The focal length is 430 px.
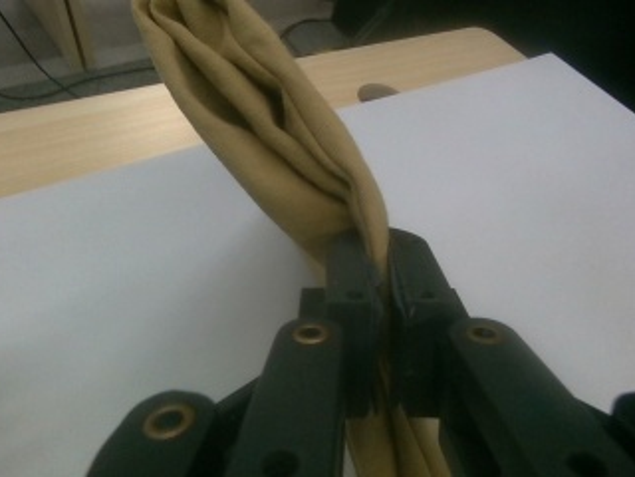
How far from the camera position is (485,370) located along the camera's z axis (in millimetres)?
61

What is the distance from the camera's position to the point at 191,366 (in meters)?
0.214

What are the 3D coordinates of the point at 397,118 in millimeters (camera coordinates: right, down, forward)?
(69, -102, 365)

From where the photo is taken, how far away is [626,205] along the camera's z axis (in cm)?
35.7

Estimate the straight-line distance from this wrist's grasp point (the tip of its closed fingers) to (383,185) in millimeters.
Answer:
209

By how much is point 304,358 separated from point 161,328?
17.8 cm

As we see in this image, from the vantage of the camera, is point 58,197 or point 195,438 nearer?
point 195,438

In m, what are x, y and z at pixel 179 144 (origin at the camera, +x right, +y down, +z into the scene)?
(-0.104, -0.071, 0.328)

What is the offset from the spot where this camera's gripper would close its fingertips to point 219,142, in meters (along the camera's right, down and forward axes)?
(-0.040, -0.034, 0.005)

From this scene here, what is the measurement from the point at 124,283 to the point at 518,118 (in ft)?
1.213

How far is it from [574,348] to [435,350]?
9.30 inches

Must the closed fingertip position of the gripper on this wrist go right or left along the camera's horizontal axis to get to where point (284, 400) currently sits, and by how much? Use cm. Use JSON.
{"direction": "left", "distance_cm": 1.8}

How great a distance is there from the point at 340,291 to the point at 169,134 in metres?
0.291

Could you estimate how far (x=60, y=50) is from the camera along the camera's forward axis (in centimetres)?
129.8

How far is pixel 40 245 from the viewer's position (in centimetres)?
23.8

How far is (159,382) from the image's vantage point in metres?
0.207

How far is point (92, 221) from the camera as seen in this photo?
252mm

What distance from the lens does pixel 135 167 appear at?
0.281 meters

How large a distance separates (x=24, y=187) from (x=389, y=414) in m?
0.286

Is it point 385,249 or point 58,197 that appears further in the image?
point 58,197

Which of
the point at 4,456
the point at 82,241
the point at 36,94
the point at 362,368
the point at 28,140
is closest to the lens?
the point at 362,368

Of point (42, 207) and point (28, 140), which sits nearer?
point (42, 207)

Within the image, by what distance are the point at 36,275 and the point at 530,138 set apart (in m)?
0.394

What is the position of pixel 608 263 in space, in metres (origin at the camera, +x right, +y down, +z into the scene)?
(0.216, 0.019, 0.311)

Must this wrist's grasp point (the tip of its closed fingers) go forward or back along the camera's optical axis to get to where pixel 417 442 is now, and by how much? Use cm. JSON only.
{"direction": "back", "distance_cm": 2.7}

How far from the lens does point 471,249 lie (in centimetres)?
29.3

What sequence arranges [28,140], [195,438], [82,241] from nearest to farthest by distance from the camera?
[195,438], [82,241], [28,140]
